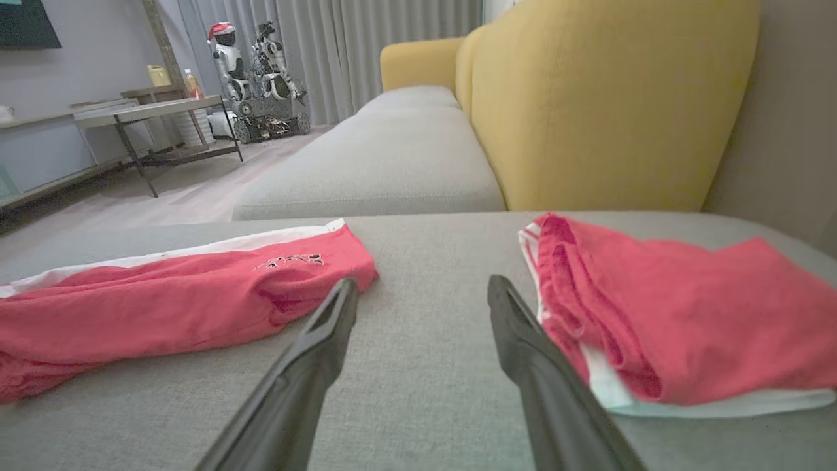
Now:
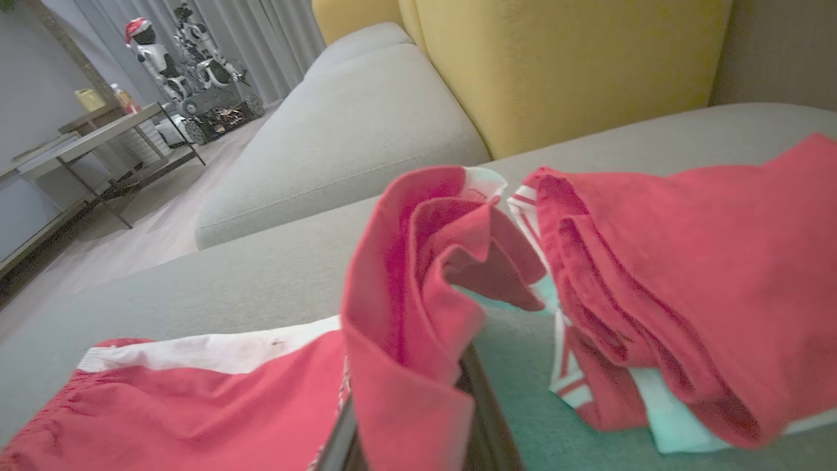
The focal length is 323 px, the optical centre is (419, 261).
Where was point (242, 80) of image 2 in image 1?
[299, 99]
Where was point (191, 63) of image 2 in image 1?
[258, 72]
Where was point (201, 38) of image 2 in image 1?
[275, 54]
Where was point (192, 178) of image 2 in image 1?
[226, 169]
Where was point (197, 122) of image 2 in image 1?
[247, 123]
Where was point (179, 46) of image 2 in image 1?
[253, 55]
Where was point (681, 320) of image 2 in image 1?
[624, 317]
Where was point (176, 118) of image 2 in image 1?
[230, 114]
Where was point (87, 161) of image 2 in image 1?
[138, 127]
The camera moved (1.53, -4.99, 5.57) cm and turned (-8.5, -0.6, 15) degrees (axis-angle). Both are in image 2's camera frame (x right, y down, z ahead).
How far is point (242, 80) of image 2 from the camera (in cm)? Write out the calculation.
In image 1: (299, 99)
Lens distortion: small
Corrected for the turn = (299, 99) rotated by (8.5, 0.6, -15) degrees = (246, 76)
Disparity in x = 246 − 242 = 4 px, too small to triangulate
Depth ≈ 281.4 cm
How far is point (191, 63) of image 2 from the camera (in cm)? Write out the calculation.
In image 1: (258, 72)
Lens distortion: small
Corrected for the turn = (258, 72) rotated by (8.5, 0.6, -15) degrees = (193, 58)
Disparity in y = 58 − 63 = -5 px, too small to triangulate
Depth ≈ 273.1 cm
